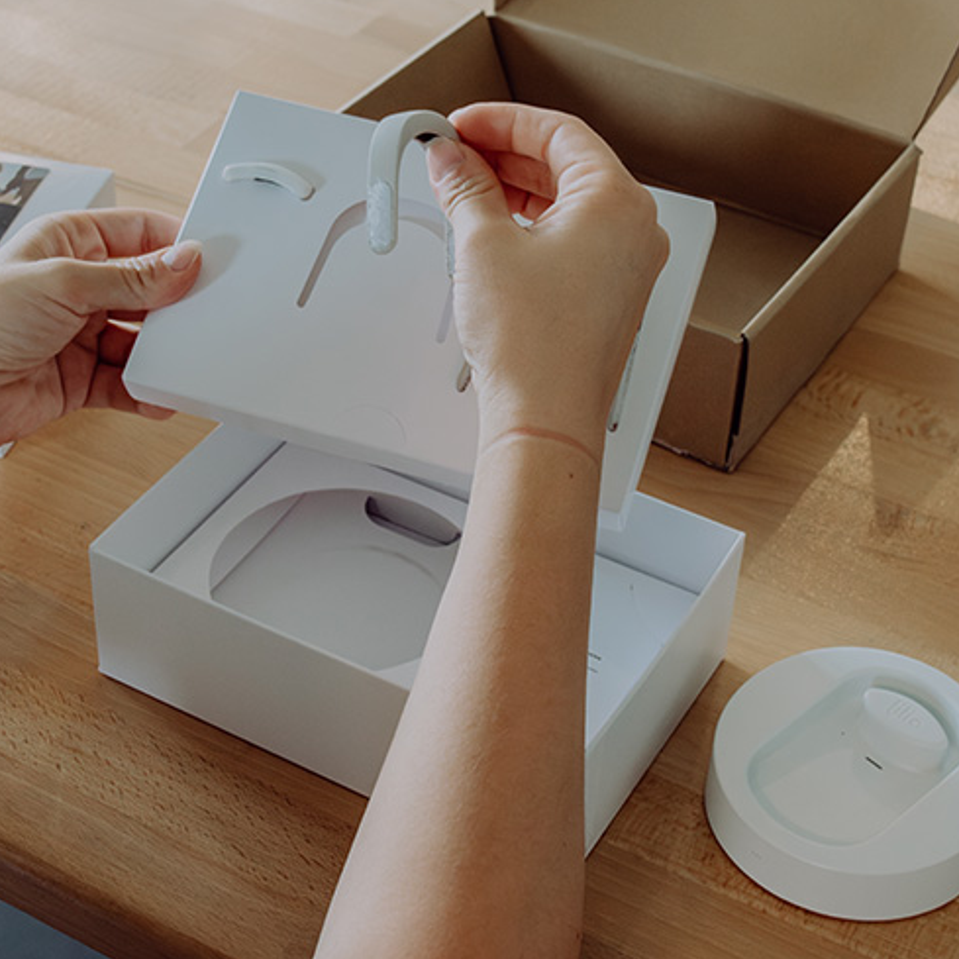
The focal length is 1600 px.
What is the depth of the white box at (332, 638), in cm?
72.0
